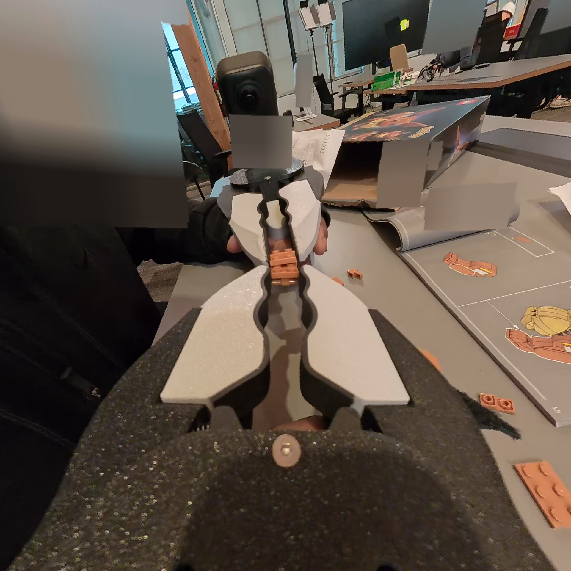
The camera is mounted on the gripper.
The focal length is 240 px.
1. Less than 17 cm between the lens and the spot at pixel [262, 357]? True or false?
true
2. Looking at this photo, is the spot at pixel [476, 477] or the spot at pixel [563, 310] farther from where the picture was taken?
the spot at pixel [563, 310]
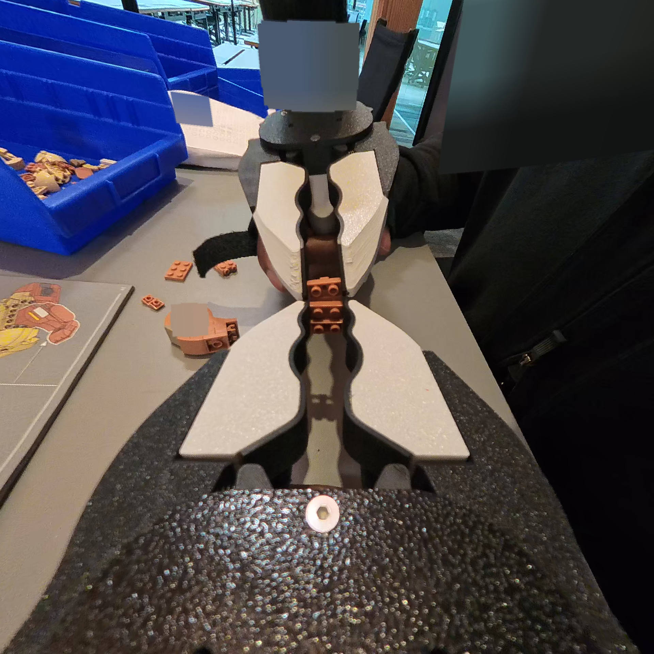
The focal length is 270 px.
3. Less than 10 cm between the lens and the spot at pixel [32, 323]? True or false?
false
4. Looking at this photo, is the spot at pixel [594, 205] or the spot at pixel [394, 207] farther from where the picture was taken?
the spot at pixel [394, 207]
